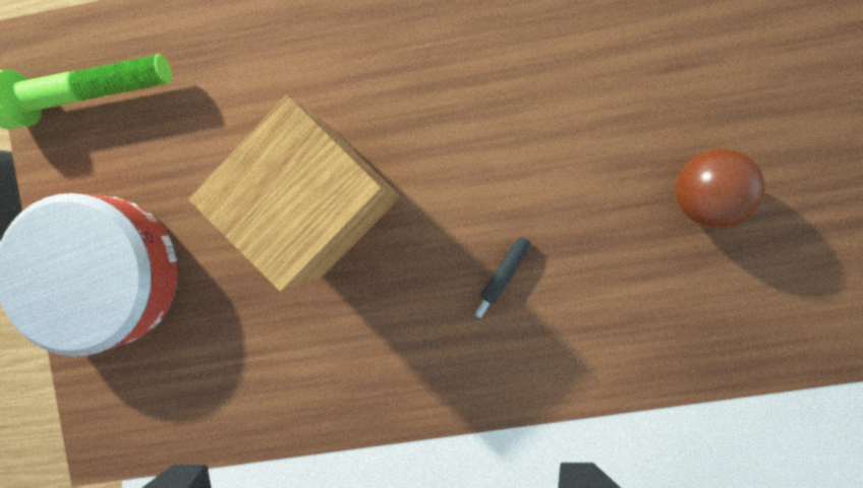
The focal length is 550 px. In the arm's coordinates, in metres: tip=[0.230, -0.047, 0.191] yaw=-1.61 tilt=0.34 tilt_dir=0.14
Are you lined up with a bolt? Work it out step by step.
Bolt: pixel (74, 87)
Going straight down, the gripper lands at: (437, 320)
Gap right in the picture: about -0.191 m
Gap up in the picture: about 0.127 m
Picture right, in the arm's axes = (cos(yaw), sin(yaw)) = (cos(-1.61), sin(-1.61)) = (-0.039, -0.999)
Picture up, in the arm's axes = (-sin(yaw), cos(yaw)) = (0.999, -0.039)
Move = gap right * picture right + gap up * picture up = -0.191 * (-0.039, -0.999) + 0.127 * (0.999, -0.039) = (0.134, 0.186) m
Target = tip + move = (0.230, -0.047) + (0.134, 0.186) = (0.364, 0.139) m
Length of the move = sqrt(0.134^2 + 0.186^2) = 0.229 m
Lined up (within 0.02 m)? 0.229 >= 0.02, so no
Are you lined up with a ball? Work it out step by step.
Ball: pixel (720, 188)
Going straight down, the gripper lands at: (437, 320)
Gap right in the picture: about 0.134 m
Gap up in the picture: about 0.069 m
Picture right, in the arm's axes = (cos(yaw), sin(yaw)) = (cos(-1.61), sin(-1.61)) = (-0.039, -0.999)
Picture up, in the arm's axes = (-sin(yaw), cos(yaw)) = (0.999, -0.039)
Move = gap right * picture right + gap up * picture up = 0.134 * (-0.039, -0.999) + 0.069 * (0.999, -0.039) = (0.064, -0.137) m
Target = tip + move = (0.230, -0.047) + (0.064, -0.137) = (0.294, -0.184) m
Length of the move = sqrt(0.064^2 + (-0.137)^2) = 0.151 m
Lined up (within 0.02 m)? 0.151 >= 0.02, so no
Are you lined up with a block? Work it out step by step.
Block: pixel (293, 196)
Going straight down, the gripper lands at: (437, 320)
Gap right in the picture: about -0.058 m
Gap up in the picture: about 0.065 m
Picture right, in the arm's axes = (cos(yaw), sin(yaw)) = (cos(-1.61), sin(-1.61)) = (-0.039, -0.999)
Picture up, in the arm's axes = (-sin(yaw), cos(yaw)) = (0.999, -0.039)
Move = gap right * picture right + gap up * picture up = -0.058 * (-0.039, -0.999) + 0.065 * (0.999, -0.039) = (0.067, 0.055) m
Target = tip + move = (0.230, -0.047) + (0.067, 0.055) = (0.297, 0.008) m
Length of the move = sqrt(0.067^2 + 0.055^2) = 0.087 m
Lined up (within 0.02 m)? 0.087 >= 0.02, so no
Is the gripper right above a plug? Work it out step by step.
Plug: pixel (502, 276)
Going straight down, the gripper lands at: (437, 320)
Gap right in the picture: about 0.035 m
Gap up in the picture: about 0.025 m
Picture right, in the arm's axes = (cos(yaw), sin(yaw)) = (cos(-1.61), sin(-1.61)) = (-0.039, -0.999)
Picture up, in the arm's axes = (-sin(yaw), cos(yaw)) = (0.999, -0.039)
Move = gap right * picture right + gap up * picture up = 0.035 * (-0.039, -0.999) + 0.025 * (0.999, -0.039) = (0.024, -0.036) m
Target = tip + move = (0.230, -0.047) + (0.024, -0.036) = (0.254, -0.083) m
Length of the move = sqrt(0.024^2 + (-0.036)^2) = 0.043 m
Lined up (within 0.02 m)? 0.043 >= 0.02, so no
